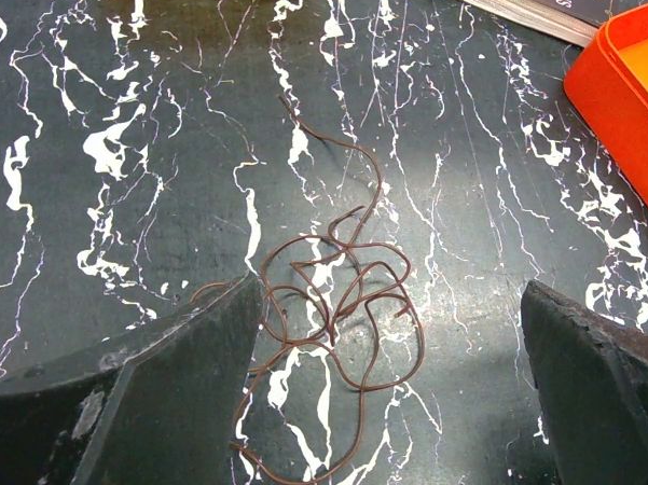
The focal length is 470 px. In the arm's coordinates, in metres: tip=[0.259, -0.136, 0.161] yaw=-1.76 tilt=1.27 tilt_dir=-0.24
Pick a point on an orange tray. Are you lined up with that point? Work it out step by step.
Orange tray: at (636, 91)
Spot straight below the gripper: (353, 349)
Error right in the picture ≈ 0.186 m
Error up in the picture ≈ 0.169 m
Picture right, in the arm's axes = (cos(yaw), sin(yaw)) = (cos(-1.76), sin(-1.76)) = (-0.188, -0.982)
Picture up, in the arm's axes = (-sin(yaw), cos(yaw)) = (0.982, -0.188)
Move = error right × picture right + error up × picture up = 0.186 × (-0.188, -0.982) + 0.169 × (0.982, -0.188) = (0.131, -0.214) m
Target = tip + move = (0.259, -0.136) + (0.131, -0.214) = (0.390, -0.350) m
Distance to move = √(0.131² + (-0.214)²) = 0.251 m
Lined up (within 0.02 m)? 0.251 ≥ 0.02, so no
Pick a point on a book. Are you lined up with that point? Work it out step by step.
Book: at (556, 0)
Spot straight below the gripper: (353, 349)
Error right in the picture ≈ 0.161 m
Error up in the picture ≈ 0.290 m
Picture right, in the arm's axes = (cos(yaw), sin(yaw)) = (cos(-1.76), sin(-1.76)) = (-0.188, -0.982)
Picture up, in the arm's axes = (-sin(yaw), cos(yaw)) = (0.982, -0.188)
Move = error right × picture right + error up × picture up = 0.161 × (-0.188, -0.982) + 0.290 × (0.982, -0.188) = (0.255, -0.213) m
Target = tip + move = (0.259, -0.136) + (0.255, -0.213) = (0.514, -0.349) m
Distance to move = √(0.255² + (-0.213)²) = 0.332 m
Lined up (within 0.02 m)? 0.332 ≥ 0.02, so no
